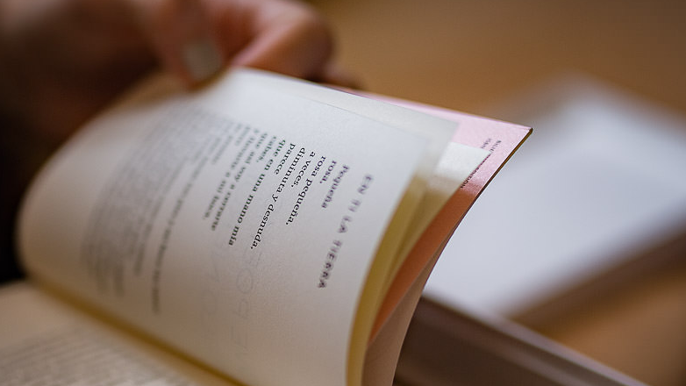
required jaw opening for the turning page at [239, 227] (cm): 9
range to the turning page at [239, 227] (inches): 9
